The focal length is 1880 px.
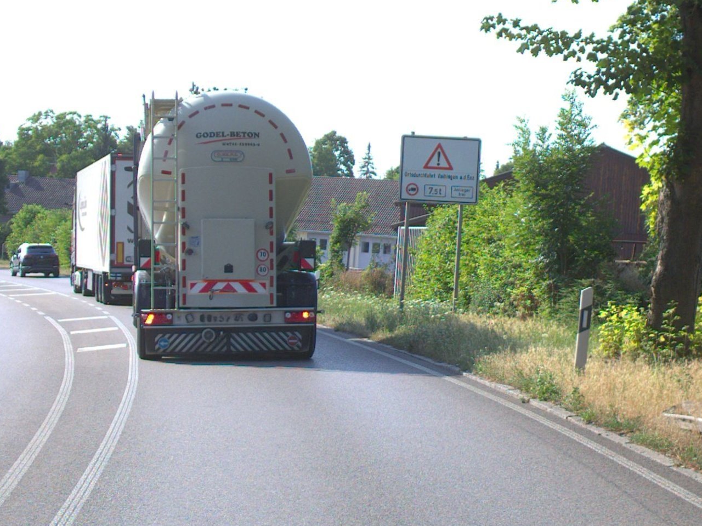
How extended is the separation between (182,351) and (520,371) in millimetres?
6013

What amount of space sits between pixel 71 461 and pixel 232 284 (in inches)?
479

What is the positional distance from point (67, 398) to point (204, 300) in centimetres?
623

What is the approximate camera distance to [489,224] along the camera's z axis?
4077cm

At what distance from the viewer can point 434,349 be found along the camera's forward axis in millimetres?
27918

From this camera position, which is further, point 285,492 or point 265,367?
point 265,367

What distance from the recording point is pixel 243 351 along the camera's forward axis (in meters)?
25.8

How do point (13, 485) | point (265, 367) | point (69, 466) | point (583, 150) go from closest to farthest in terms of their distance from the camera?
point (13, 485) → point (69, 466) → point (265, 367) → point (583, 150)

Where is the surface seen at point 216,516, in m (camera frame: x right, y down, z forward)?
(-0.77, 1.46, 10.83)

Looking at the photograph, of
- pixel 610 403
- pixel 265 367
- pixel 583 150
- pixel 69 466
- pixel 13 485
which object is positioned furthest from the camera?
pixel 583 150

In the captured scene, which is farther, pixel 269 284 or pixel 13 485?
pixel 269 284

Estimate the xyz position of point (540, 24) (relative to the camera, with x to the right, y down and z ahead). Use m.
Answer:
(2.07, -2.59, 20.56)

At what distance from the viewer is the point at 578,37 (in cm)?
2059

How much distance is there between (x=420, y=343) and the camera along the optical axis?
2937cm

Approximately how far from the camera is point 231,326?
25.7m

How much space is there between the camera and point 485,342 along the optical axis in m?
25.0

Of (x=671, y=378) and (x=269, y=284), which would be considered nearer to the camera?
(x=671, y=378)

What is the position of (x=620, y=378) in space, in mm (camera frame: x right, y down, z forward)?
(2641, 1126, 18420)

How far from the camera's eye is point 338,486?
1238cm

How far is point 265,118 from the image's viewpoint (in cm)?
2622

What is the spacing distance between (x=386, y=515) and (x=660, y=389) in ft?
21.8

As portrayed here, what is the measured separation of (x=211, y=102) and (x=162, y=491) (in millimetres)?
14841

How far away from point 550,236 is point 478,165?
1.93 m
